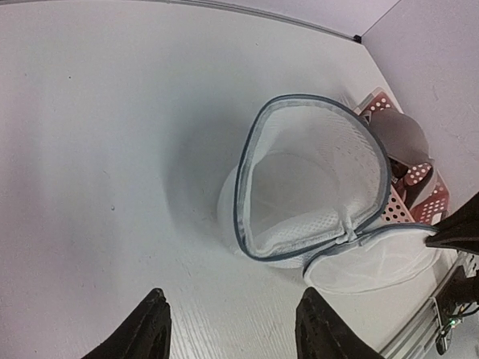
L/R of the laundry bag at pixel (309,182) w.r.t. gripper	right
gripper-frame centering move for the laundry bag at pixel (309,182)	108 millimeters right, 111 millimeters down
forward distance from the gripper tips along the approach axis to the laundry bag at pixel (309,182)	285 millimeters
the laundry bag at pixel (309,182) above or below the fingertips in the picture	above
